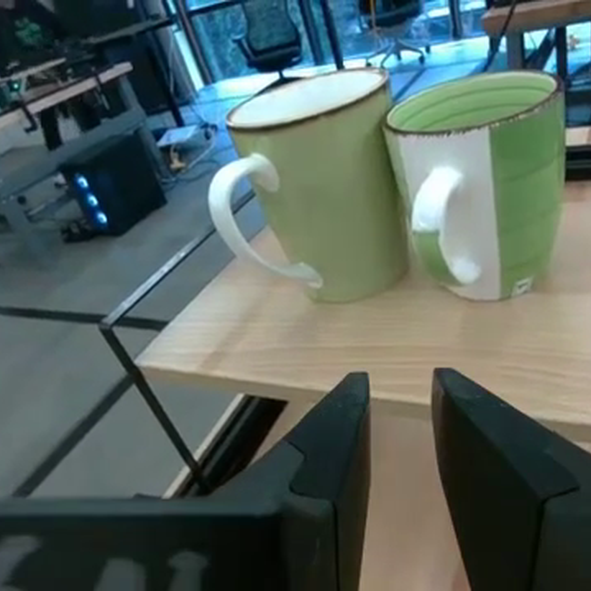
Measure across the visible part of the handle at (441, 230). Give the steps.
Physical size ≈ 5.4 cm
Opposite edges: (430, 174), (452, 285)
Size in the image = sqrt((452 - 430)^2 + (285 - 174)^2) = 113 px
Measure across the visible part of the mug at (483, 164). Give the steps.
Physical size ≈ 12.3 cm
Opposite edges: (468, 79), (507, 297)
Size in the image = sqrt((507 - 468)^2 + (297 - 79)^2) = 221 px
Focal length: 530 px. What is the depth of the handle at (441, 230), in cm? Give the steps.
Depth = focal length * physical size / size in the image = 530 * 5.4 / 113 = 25.3 cm
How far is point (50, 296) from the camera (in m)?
2.848
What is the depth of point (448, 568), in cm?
32.2
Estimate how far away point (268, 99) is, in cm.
31.3
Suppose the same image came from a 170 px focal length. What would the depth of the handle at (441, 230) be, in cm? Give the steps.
Depth = focal length * physical size / size in the image = 170 * 5.4 / 113 = 8.1 cm
